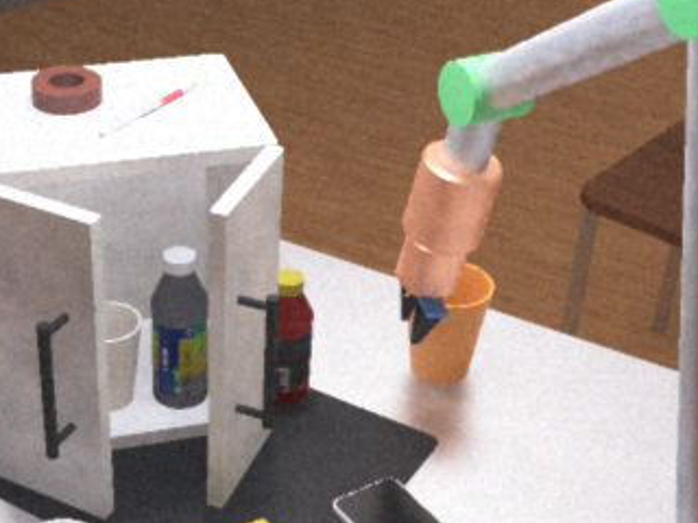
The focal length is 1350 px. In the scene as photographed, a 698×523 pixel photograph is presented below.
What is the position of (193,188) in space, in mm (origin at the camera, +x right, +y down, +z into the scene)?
(-157, -74, 1346)

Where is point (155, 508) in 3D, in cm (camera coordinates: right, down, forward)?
(-17.2, 22.1, 118.8)

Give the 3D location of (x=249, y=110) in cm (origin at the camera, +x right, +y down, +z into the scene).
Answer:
(-8.7, -13.3, 118.3)

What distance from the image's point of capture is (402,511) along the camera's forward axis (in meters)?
1.20

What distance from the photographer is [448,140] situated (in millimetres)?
1148

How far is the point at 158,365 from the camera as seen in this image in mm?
1266

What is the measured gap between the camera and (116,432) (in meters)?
1.25

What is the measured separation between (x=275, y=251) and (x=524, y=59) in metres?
0.28

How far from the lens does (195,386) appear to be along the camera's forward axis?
4.191ft

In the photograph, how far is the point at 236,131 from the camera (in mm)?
1148

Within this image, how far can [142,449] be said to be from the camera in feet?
4.12

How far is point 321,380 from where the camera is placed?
1.37 metres

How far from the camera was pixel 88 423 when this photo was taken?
1.12 m
